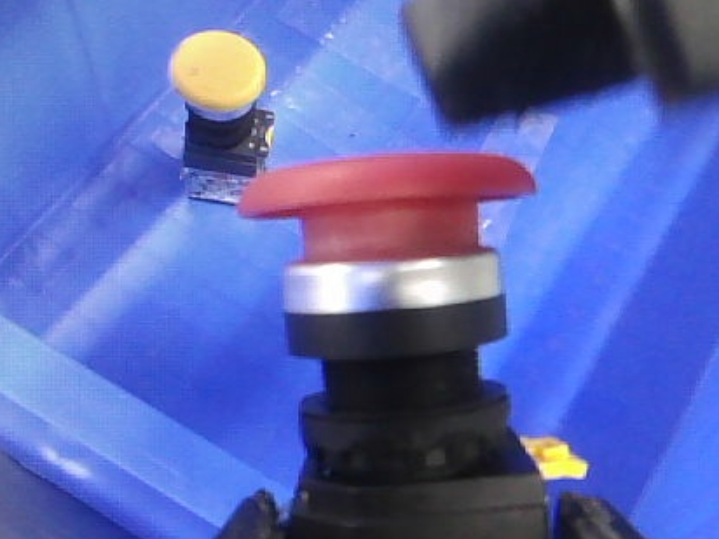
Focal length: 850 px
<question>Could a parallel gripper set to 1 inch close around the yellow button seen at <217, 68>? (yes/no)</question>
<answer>No</answer>
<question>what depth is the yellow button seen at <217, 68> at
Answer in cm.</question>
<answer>Roughly 34.6 centimeters</answer>
